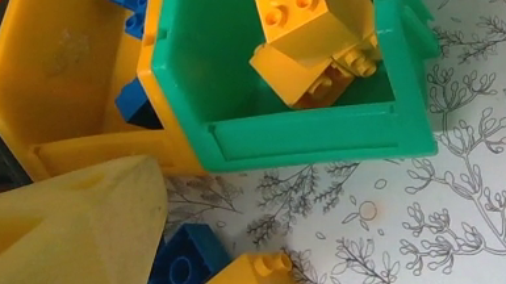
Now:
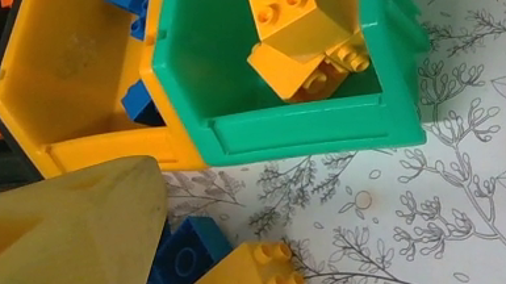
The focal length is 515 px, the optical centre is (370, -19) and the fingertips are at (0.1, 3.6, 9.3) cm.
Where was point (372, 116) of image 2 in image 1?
[382, 125]
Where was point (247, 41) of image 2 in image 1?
[250, 42]
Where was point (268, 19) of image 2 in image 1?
[276, 21]
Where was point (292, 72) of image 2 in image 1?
[297, 77]
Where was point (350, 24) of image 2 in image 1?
[359, 28]
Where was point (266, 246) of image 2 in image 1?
[267, 257]
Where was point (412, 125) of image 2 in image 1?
[423, 135]
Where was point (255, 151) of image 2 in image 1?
[257, 158]
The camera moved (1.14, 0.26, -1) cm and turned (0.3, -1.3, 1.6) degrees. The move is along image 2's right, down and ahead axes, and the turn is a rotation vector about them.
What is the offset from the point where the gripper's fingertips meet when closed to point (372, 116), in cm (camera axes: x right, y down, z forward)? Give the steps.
Match in image 1: (382, 125)
Lens distortion: small
With the camera's turn undone = (382, 125) rotated by (-0.3, 1.3, -1.6) degrees = (398, 127)
Disparity in x = 398 − 372 = 26 px
Pixels from centre = 398 − 370 = 28 px
Depth = (focal length × move right − pixels from centre × move ahead) ÷ disparity = (515 × 1.14 − 28 × (-1)) ÷ 26 = (587.1 − (-28)) ÷ 26 = 615.1 ÷ 26 = 23.7 cm
Right of the camera = (x − centre x) × depth ÷ focal length = (372 − 370) × 23.7 ÷ 515 = 0.1 cm
Down from the camera = (y − centre y) × depth ÷ focal length = (116 − (-19)) × 23.7 ÷ 515 = 6.2 cm
From the fingertips = (right, down, depth) − fingertips = (0.1, 6.2, 23.7) − (0.1, 3.6, 9.3) = (0.0, 2.6, 14.4) cm
Between the fingers? no
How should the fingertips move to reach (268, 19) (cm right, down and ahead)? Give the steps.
Match in image 1: (276, 21)
Lens distortion: small
With the camera's turn undone = (276, 21) rotated by (-0.3, 1.3, -1.6) degrees = (289, 26)
Disparity in x = 289 − 268 = 21 px
Pixels from centre = 289 − 370 = -81 px
Depth = (focal length × move right − pixels from centre × move ahead) ÷ disparity = (515 × 1.14 − (-81) × (-1)) ÷ 21 = (587.1 − 81) ÷ 21 = 506.1 ÷ 21 = 24.1 cm
Right of the camera = (x − centre x) × depth ÷ focal length = (268 − 370) × 24.1 ÷ 515 = -4.8 cm
Down from the camera = (y − centre y) × depth ÷ focal length = (19 − (-19)) × 24.1 ÷ 515 = 1.8 cm
From the fingertips = (right, down, depth) − fingertips = (-4.8, 1.8, 24.1) − (0.1, 3.6, 9.3) = (-4.9, -1.8, 14.8) cm
Between the fingers? no
